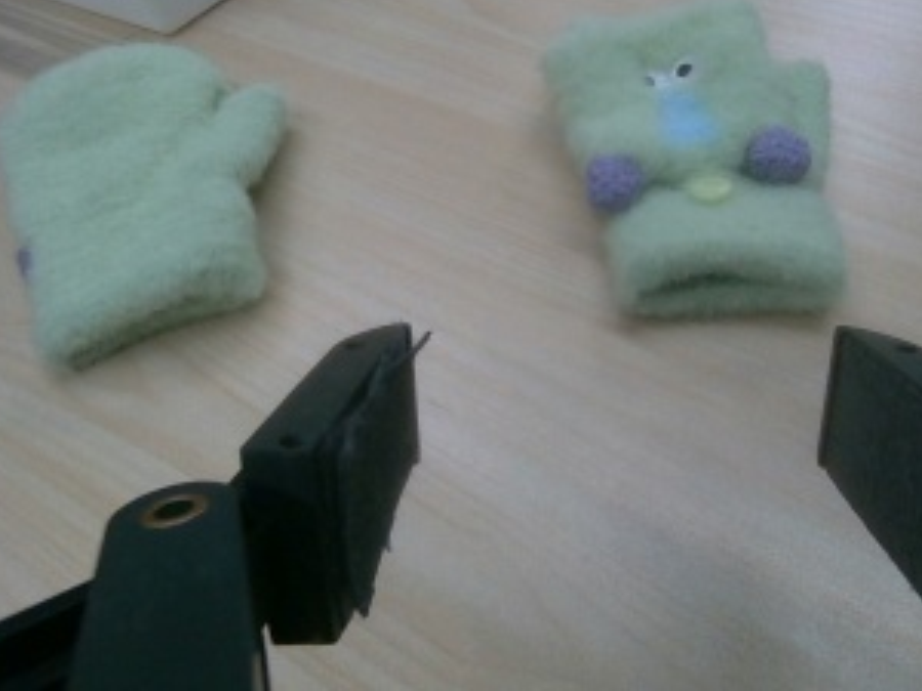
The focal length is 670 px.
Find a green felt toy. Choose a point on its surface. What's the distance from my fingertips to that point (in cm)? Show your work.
Where the fingertips would meet: pixel (611, 361), depth ~ 11.2 cm
Green felt toy: pixel (136, 145), depth ~ 19.6 cm
Forward = object depth - fingertip depth = 19.6 - 11.2 = 8.4 cm
Right of the fingertips ~ -13.4 cm
Down from the fingertips ~ -5.9 cm
Total distance = sqrt(forward**2 + right**2 + down**2) = sqrt(8.4**2 + (-13.4)**2 + (-5.9)**2) = 16.9 cm
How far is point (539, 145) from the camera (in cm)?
21.1
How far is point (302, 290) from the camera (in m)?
0.186
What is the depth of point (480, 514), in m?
0.143
